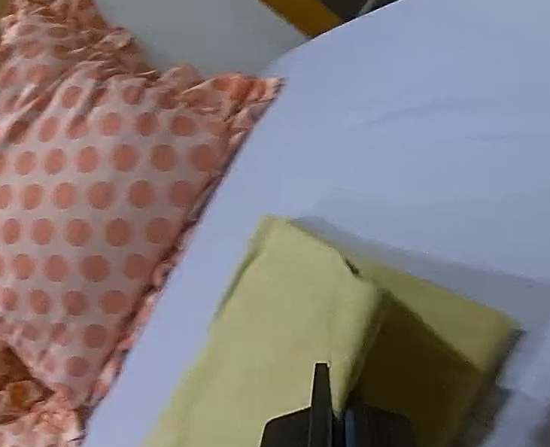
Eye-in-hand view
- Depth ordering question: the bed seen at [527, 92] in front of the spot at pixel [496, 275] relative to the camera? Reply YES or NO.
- NO
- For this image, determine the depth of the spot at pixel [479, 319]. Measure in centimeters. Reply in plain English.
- From the lens, the spot at pixel [479, 319] is about 12.5 cm away.
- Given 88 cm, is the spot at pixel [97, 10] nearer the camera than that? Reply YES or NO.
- YES
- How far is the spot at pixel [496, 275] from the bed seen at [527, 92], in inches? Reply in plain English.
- Straight-line distance, the spot at pixel [496, 275] to the bed seen at [527, 92]: 3.3 in.
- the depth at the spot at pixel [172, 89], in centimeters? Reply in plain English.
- In this image, the depth of the spot at pixel [172, 89] is roughly 53.7 cm.
